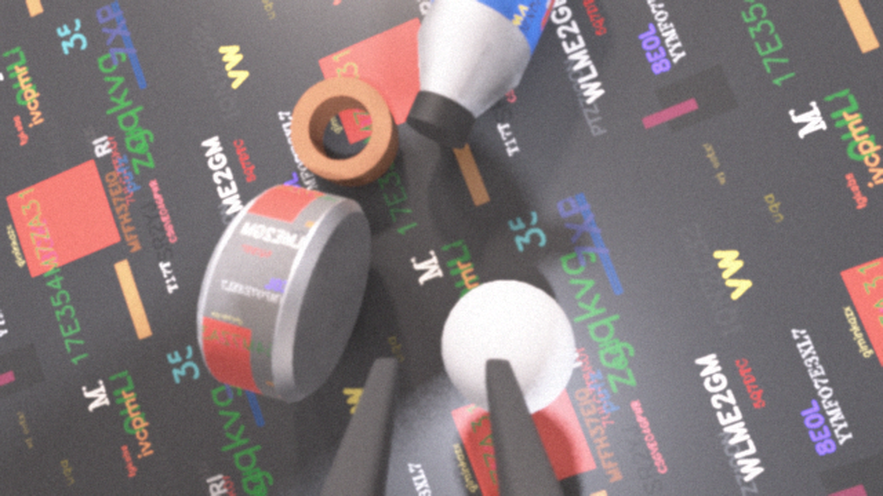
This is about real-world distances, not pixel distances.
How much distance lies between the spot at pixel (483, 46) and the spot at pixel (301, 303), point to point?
12 centimetres
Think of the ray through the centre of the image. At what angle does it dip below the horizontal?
84 deg
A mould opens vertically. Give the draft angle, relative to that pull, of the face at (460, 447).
90 deg
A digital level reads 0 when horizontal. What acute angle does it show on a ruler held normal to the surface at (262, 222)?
54 deg
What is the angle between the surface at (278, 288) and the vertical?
83 deg
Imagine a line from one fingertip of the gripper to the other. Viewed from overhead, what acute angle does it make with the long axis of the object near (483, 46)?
66 deg
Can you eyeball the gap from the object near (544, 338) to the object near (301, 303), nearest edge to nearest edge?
5 centimetres
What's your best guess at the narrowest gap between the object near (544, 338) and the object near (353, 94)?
8 centimetres
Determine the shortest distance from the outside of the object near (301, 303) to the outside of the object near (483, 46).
4 centimetres
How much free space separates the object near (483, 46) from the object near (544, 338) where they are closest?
6 centimetres
